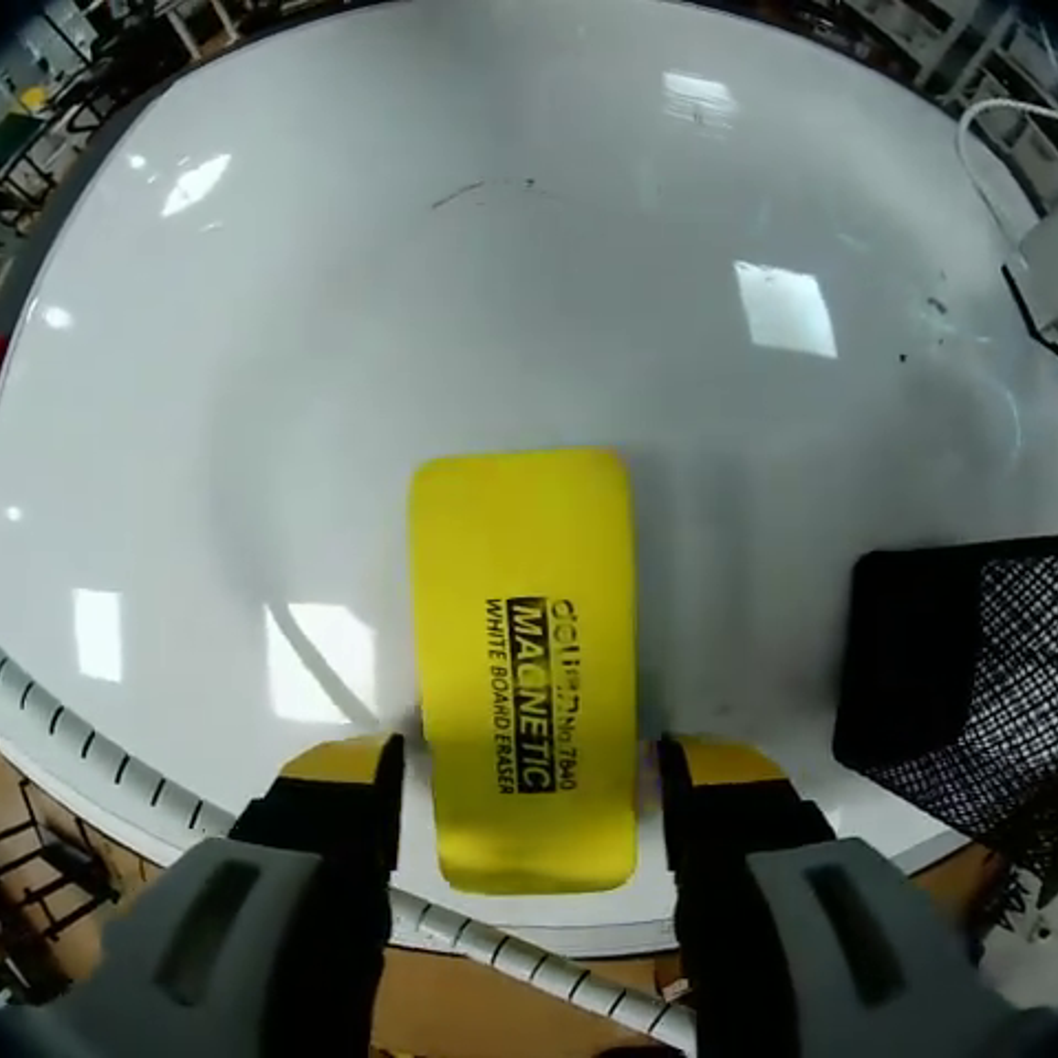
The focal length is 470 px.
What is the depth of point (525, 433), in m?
0.13
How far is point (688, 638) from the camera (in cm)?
12.3
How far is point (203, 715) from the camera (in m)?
0.12
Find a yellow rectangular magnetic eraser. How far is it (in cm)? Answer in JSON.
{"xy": [523, 538], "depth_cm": 9.1}
